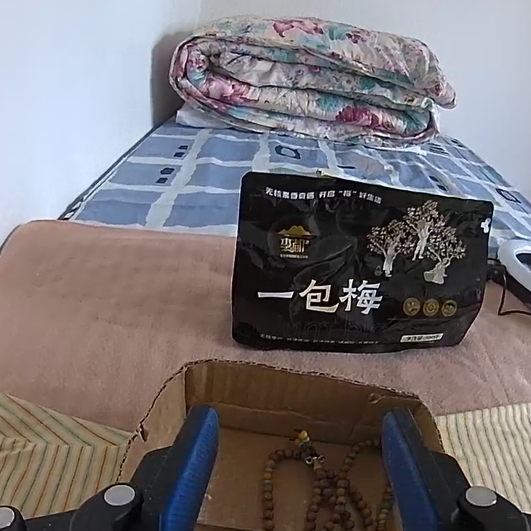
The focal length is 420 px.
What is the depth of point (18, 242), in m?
0.41
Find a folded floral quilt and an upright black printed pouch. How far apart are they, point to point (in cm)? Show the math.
Folded floral quilt: pixel (310, 74), depth ≈ 92.8 cm
Upright black printed pouch: pixel (357, 270), depth ≈ 35.9 cm
Difference across the image ≈ 55.7 cm
Depth difference = 92.8 - 35.9 = 56.9 cm
Distance = √(difference across the image² + depth difference²) = √(55.7² + 56.9²) = 79.6 cm
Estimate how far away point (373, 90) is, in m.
0.95
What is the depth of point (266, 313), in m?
0.35
